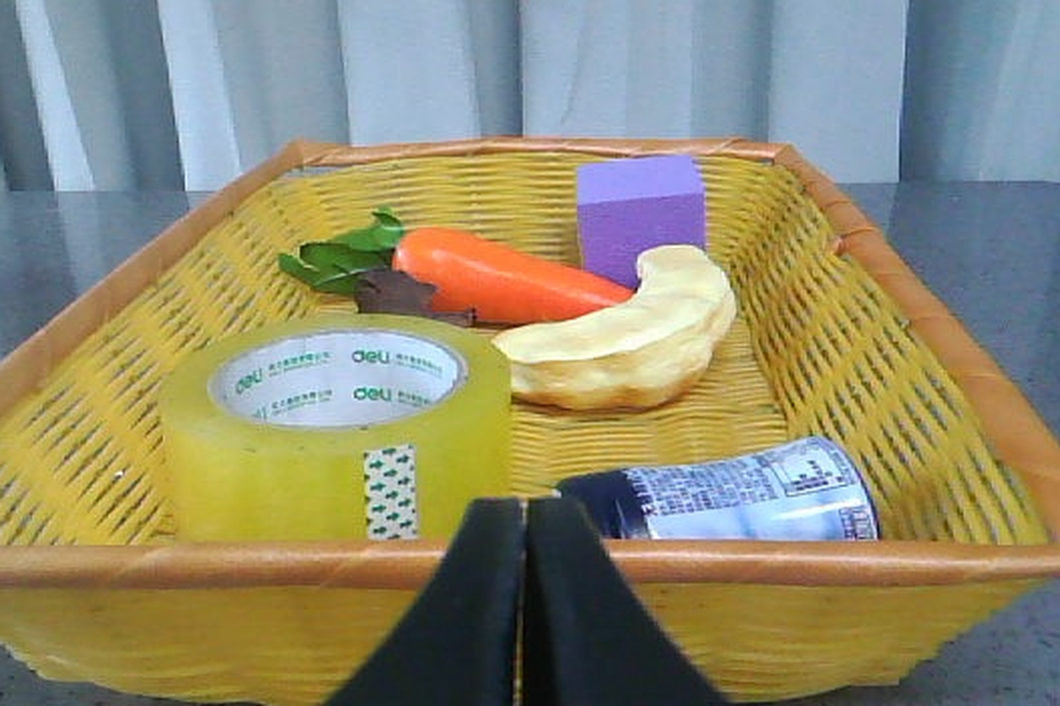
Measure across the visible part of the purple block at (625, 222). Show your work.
Physical span ~ 5.7 cm
Opposite edges: (577, 226), (704, 217)
Apparent span = sqrt((704 - 577)**2 + (226 - 217)**2) = 127 px
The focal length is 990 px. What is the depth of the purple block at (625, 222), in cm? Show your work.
Distance from the camera = focal length * physical span / apparent span = 990 * 5.7 / 127 = 44.4 cm
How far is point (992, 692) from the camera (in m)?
0.257
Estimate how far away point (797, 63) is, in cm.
68.2
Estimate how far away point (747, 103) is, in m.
0.716
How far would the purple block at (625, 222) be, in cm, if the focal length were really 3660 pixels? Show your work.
Distance from the camera = focal length * physical span / apparent span = 3660 * 5.7 / 127 = 164.3 cm
